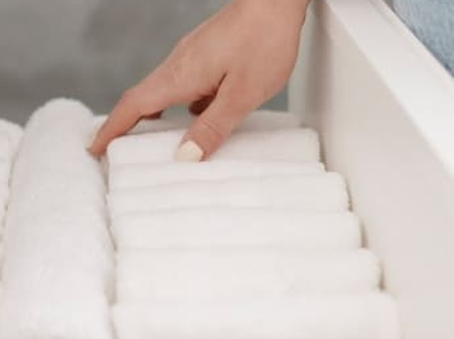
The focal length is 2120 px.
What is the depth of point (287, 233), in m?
1.225
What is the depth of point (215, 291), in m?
1.142
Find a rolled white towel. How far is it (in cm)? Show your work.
Position in the image: (263, 334)
Edge pixels: (117, 334), (398, 331)
Apparent size = sqrt((398 - 117)^2 + (334 - 331)^2) = 281 px
True size: about 14.6 cm
Depth = focal length * true size / apparent size = 2120 * 14.6 / 281 = 110.1 cm
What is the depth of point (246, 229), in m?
1.226
